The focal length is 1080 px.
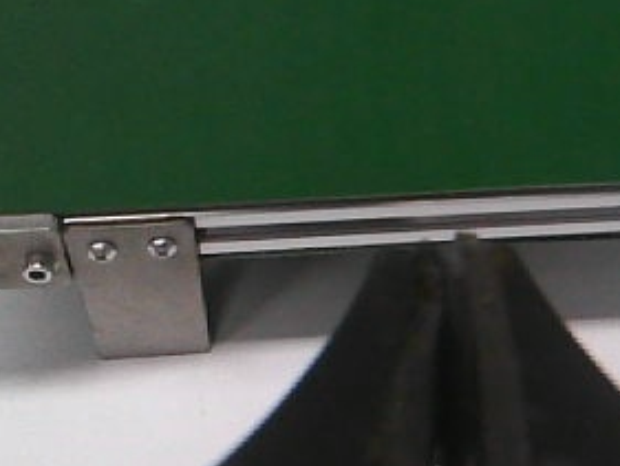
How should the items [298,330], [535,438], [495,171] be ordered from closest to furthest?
[535,438]
[495,171]
[298,330]

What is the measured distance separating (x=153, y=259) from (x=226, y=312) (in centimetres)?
5.8

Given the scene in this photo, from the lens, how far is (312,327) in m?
0.359

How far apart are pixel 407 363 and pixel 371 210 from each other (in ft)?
0.678

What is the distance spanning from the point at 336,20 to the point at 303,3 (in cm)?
1.3

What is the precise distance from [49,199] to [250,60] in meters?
0.071

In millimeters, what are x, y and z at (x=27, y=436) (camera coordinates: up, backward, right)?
(-57, -341, -81)

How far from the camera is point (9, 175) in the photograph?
0.306 meters

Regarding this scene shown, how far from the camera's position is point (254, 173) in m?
0.304

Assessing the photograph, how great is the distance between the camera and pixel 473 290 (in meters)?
0.106

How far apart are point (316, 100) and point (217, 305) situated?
0.082 m

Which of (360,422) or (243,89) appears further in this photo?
(243,89)

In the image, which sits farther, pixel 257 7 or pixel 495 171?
pixel 257 7

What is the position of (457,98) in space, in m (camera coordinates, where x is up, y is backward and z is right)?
(0.039, -0.318, 0.044)

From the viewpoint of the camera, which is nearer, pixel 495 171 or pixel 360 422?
pixel 360 422

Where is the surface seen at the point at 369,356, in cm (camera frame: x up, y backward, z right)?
(-1.1, -9.6, 0.5)

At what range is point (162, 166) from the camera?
1.004ft

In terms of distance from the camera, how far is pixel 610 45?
1.078ft

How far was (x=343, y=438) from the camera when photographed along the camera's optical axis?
0.083m

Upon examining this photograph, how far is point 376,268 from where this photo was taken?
114 millimetres

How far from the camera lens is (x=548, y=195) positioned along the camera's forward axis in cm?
29.9

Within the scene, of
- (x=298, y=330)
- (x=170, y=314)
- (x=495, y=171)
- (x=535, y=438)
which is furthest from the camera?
(x=298, y=330)
